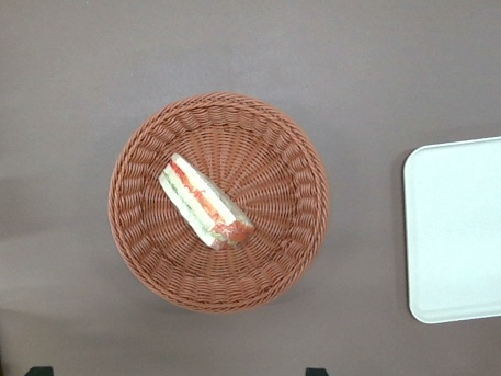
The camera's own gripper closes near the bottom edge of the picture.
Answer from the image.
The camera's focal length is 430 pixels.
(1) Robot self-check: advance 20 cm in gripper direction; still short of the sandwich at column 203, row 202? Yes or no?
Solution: Yes
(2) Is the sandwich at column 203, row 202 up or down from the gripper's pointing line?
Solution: Up
